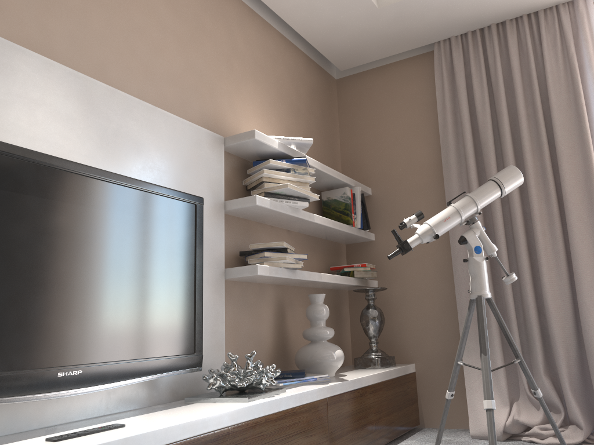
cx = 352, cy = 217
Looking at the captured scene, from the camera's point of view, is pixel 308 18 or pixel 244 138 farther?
pixel 308 18

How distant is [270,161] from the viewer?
8.30 ft

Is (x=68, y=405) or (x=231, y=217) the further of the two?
(x=231, y=217)

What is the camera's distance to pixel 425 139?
3.49 metres

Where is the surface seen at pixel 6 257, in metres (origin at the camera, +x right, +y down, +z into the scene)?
(-0.95, 0.11, 1.39)

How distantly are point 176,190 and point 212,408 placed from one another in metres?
0.82

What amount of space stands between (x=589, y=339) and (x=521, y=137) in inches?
47.4

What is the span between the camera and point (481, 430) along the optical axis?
9.05 ft

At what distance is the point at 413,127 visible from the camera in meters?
3.55

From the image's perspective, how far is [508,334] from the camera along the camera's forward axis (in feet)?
7.92

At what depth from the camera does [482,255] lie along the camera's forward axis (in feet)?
8.09

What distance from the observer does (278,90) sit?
10.3 feet

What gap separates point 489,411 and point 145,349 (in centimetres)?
137

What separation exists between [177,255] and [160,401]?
56 cm

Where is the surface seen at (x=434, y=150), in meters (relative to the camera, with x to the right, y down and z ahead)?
(0.55, -0.45, 3.45)

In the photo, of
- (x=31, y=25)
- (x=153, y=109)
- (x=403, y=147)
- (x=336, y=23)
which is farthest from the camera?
(x=403, y=147)

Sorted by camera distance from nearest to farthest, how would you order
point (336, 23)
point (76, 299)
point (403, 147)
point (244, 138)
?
point (76, 299) < point (244, 138) < point (336, 23) < point (403, 147)

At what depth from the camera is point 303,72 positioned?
3.45 meters

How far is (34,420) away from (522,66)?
10.0 feet

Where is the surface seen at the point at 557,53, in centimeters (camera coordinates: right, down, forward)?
(123, -99, 308)

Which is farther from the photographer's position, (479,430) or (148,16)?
(479,430)

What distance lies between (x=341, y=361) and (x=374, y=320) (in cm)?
50

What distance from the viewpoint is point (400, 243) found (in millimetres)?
2385
